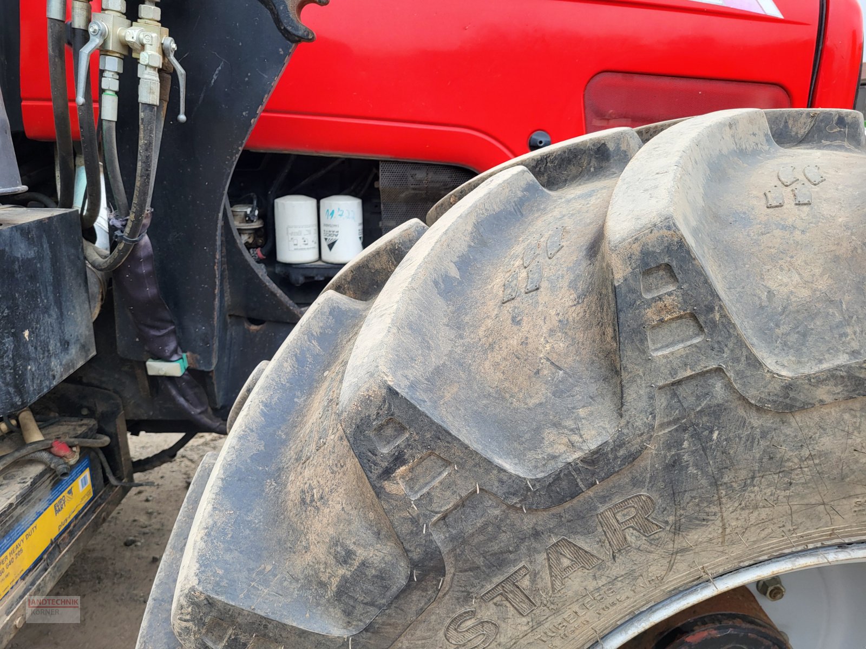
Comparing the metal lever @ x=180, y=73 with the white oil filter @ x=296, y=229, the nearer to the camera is the metal lever.
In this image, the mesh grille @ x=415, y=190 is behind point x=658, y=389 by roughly seventy-seven centimetres.
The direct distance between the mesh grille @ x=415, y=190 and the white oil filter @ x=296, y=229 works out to twenty-three centimetres.
